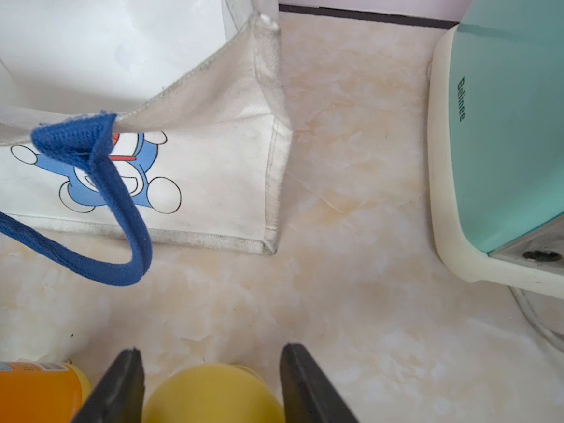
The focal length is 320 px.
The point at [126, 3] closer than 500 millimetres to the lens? yes
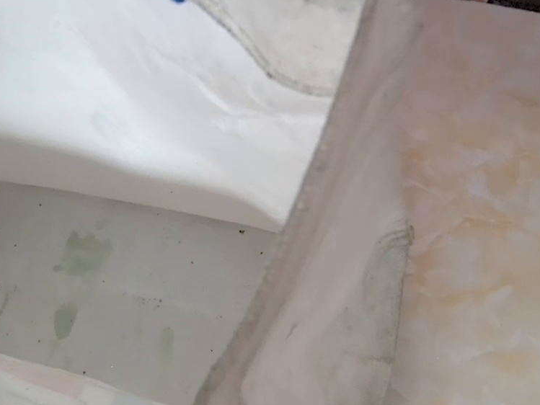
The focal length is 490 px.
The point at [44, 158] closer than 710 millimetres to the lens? yes
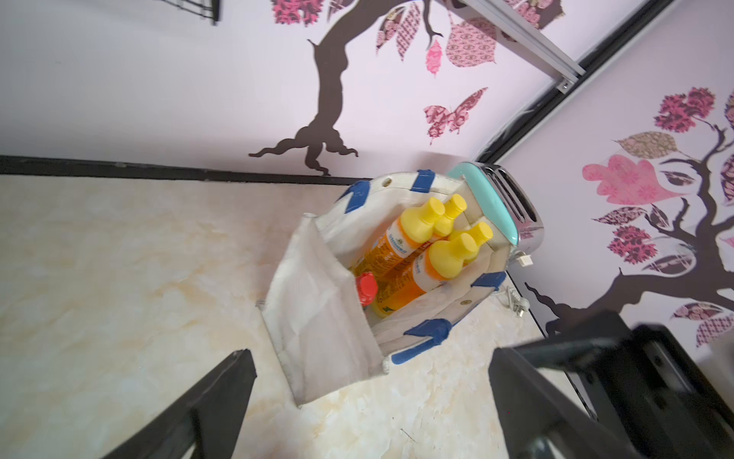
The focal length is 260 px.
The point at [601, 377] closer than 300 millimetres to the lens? yes
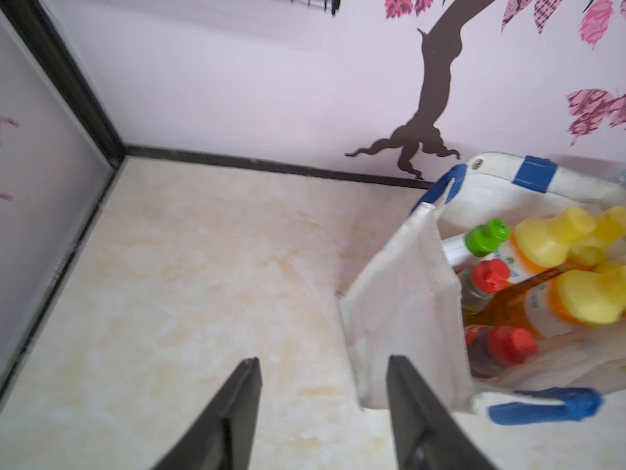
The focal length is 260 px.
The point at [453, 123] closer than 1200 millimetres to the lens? yes
